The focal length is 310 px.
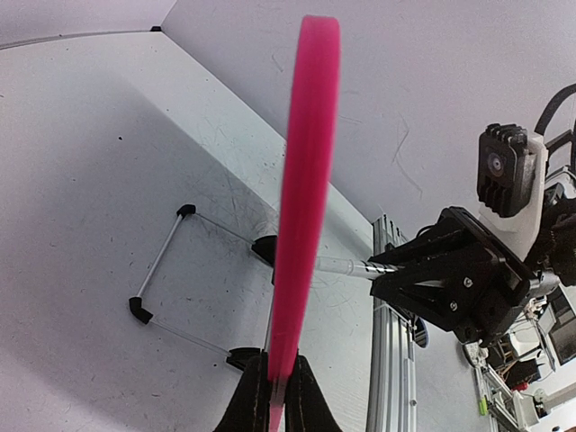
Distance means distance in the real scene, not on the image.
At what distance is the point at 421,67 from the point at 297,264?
0.671 metres

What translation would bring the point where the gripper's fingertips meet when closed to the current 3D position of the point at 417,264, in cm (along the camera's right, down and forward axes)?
(8.3, -1.9, 7.9)

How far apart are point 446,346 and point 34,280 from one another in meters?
0.777

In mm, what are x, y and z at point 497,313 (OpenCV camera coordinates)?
(144, 69, 161)

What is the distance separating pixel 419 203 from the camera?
0.708 m

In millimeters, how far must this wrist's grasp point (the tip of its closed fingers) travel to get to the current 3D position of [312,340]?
290

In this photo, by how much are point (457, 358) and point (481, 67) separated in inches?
26.94

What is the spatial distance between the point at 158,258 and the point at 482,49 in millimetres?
720

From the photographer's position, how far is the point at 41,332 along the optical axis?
168mm

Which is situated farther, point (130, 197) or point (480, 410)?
point (480, 410)

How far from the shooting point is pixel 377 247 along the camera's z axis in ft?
2.150

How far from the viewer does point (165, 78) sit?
0.497 metres

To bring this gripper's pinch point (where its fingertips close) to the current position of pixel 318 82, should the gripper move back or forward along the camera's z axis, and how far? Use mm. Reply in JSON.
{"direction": "back", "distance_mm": 53}

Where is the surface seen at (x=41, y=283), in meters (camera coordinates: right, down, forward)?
(-0.190, 0.058, 0.189)

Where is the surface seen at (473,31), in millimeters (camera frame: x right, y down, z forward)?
(416, -383, 490)

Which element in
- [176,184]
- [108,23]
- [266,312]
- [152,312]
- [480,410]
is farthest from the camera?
[480,410]

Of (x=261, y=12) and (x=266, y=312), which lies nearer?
(x=266, y=312)

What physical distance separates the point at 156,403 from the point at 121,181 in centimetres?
23.0

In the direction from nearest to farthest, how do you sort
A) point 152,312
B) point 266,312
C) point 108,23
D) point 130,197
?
point 152,312 < point 130,197 < point 266,312 < point 108,23

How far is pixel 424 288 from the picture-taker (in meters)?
0.186

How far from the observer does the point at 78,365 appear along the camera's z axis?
0.174 m

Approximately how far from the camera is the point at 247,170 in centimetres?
49.5

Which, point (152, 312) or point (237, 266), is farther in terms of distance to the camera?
point (237, 266)

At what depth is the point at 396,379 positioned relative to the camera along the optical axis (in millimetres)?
398

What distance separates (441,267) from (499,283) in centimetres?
5.1

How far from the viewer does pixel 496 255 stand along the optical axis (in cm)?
16.2

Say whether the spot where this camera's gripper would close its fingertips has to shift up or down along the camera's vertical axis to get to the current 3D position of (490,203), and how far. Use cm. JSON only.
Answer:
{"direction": "up", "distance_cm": 5.6}
